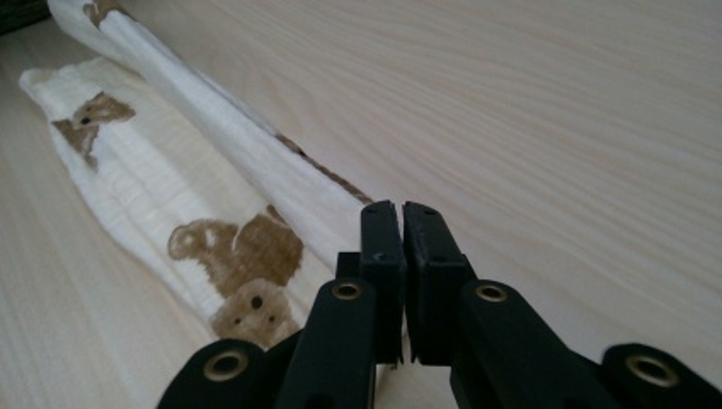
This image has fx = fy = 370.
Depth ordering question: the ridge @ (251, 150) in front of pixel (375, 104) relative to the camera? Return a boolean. True
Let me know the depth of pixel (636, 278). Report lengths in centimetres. 15.0
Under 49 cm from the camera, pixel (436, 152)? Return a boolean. True
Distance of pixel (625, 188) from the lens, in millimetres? 177
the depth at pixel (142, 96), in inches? 9.6
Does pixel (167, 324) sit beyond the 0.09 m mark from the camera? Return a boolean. True
